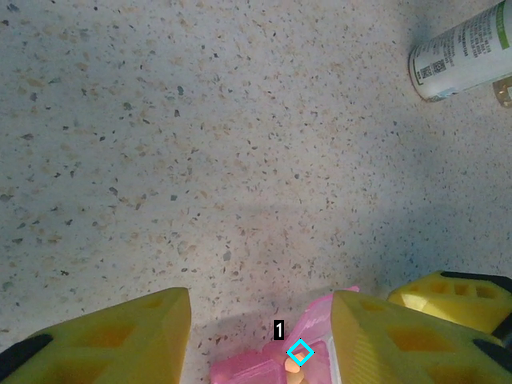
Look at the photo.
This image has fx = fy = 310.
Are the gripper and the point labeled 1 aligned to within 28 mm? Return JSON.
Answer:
{"result": false}
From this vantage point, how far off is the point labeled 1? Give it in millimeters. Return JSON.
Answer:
{"result_mm": 146}
